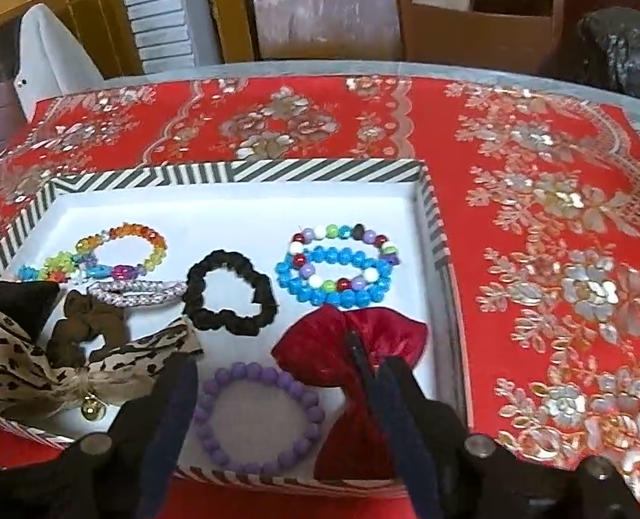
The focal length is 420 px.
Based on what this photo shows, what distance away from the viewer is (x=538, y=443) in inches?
7.34

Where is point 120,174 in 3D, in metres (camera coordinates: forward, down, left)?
(0.325, -0.073, 0.168)

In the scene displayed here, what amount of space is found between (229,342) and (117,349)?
0.219ft

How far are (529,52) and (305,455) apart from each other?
0.919 meters

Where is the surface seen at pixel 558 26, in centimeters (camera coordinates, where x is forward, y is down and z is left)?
(70.9, -50.1, -53.5)

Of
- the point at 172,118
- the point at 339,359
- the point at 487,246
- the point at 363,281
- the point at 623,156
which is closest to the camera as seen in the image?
the point at 339,359

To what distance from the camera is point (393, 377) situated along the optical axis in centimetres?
10.5

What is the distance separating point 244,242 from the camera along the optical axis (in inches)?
11.82

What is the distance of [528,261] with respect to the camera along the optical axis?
27.5 cm

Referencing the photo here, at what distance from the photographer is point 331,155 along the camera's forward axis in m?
0.380

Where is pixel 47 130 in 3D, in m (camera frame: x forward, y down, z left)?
(0.508, -0.192, 0.400)

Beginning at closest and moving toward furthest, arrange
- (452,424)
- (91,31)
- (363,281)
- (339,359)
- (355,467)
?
(452,424)
(355,467)
(339,359)
(363,281)
(91,31)

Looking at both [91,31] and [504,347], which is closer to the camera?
[504,347]

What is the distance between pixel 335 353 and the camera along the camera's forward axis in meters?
0.217

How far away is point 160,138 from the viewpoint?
43.6cm

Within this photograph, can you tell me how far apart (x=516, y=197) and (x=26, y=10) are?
113.0 centimetres

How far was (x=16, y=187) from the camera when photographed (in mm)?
404

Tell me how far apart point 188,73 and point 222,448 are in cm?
58.8

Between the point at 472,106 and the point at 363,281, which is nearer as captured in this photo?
the point at 363,281

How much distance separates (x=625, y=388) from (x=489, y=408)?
9.5 cm

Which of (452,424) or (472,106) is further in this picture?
(472,106)

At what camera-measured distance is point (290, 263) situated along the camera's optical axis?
0.280 metres

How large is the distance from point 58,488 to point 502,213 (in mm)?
328
